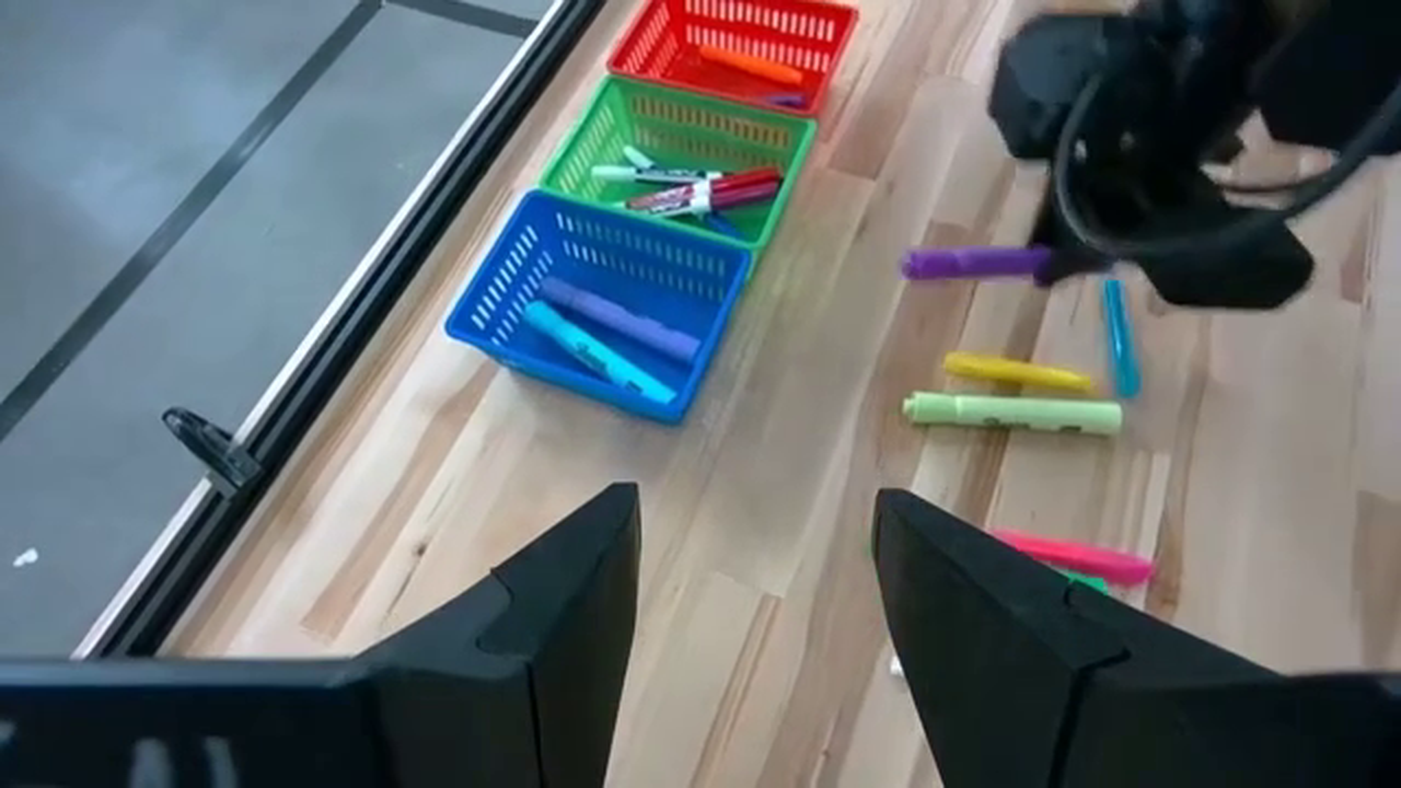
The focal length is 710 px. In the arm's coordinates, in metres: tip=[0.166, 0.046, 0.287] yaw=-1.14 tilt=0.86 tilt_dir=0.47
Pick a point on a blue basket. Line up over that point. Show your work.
Blue basket: at (653, 265)
Spot straight below the gripper: (754, 713)
Offset right in the picture ≈ -0.056 m
Offset up in the picture ≈ 0.266 m
Picture right, in the arm's axes = (cos(yaw), sin(yaw)) = (cos(-1.14), sin(-1.14)) = (0.418, -0.909)
Picture up, in the arm's axes = (-sin(yaw), cos(yaw)) = (0.909, 0.418)
Move = offset right × picture right + offset up × picture up = -0.056 × (0.418, -0.909) + 0.266 × (0.909, 0.418) = (0.218, 0.162) m
Target = tip + move = (0.166, 0.046) + (0.218, 0.162) = (0.384, 0.208) m
Length of the move = √(0.218² + 0.162²) = 0.272 m
Lined up before the move (within 0.02 m)? 0.272 ≥ 0.02, so no
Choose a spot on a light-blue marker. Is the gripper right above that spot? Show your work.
Light-blue marker: at (1117, 307)
Spot straight below the gripper: (754, 713)
Offset right in the picture ≈ 0.237 m
Offset up in the picture ≈ 0.231 m
Picture right, in the arm's axes = (cos(yaw), sin(yaw)) = (cos(-1.14), sin(-1.14)) = (0.418, -0.909)
Picture up, in the arm's axes = (-sin(yaw), cos(yaw)) = (0.909, 0.418)
Move = offset right × picture right + offset up × picture up = 0.237 × (0.418, -0.909) + 0.231 × (0.909, 0.418) = (0.309, -0.119) m
Target = tip + move = (0.166, 0.046) + (0.309, -0.119) = (0.475, -0.073) m
Length of the move = √(0.309² + (-0.119)²) = 0.331 m
Lined up (within 0.02 m)? 0.331 ≥ 0.02, so no
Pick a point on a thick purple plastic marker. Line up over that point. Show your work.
Thick purple plastic marker: at (561, 294)
Spot straight below the gripper: (754, 713)
Offset right in the picture ≈ -0.117 m
Offset up in the picture ≈ 0.251 m
Picture right, in the arm's axes = (cos(yaw), sin(yaw)) = (cos(-1.14), sin(-1.14)) = (0.418, -0.909)
Picture up, in the arm's axes = (-sin(yaw), cos(yaw)) = (0.909, 0.418)
Move = offset right × picture right + offset up × picture up = -0.117 × (0.418, -0.909) + 0.251 × (0.909, 0.418) = (0.179, 0.211) m
Target = tip + move = (0.166, 0.046) + (0.179, 0.211) = (0.345, 0.257) m
Length of the move = √(0.179² + 0.211²) = 0.277 m
Lined up before the move (within 0.02 m)? 0.277 ≥ 0.02, so no
